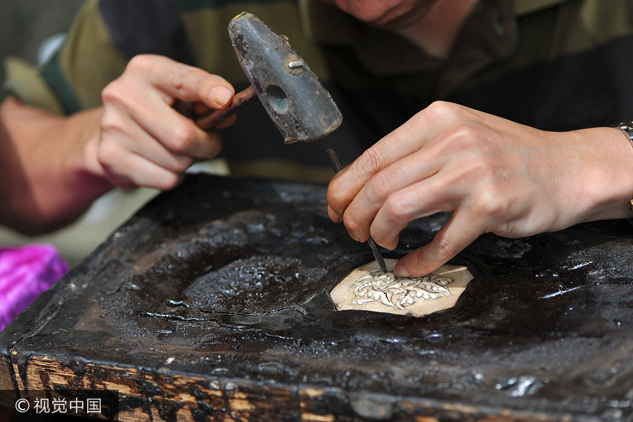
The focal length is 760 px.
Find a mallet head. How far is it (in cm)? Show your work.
Pixel: (283, 81)
Edge pixels: (235, 17), (322, 136)
Span in the image = √((322 − 235)² + (136 − 17)²) = 147 px
Physical span ≈ 10.0 cm
Distance from the camera = focal length × physical span ÷ span in the image = 760 × 10.0 ÷ 147 = 51.7 cm
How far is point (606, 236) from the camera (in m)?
0.561
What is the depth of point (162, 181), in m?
0.681
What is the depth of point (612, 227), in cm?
57.1
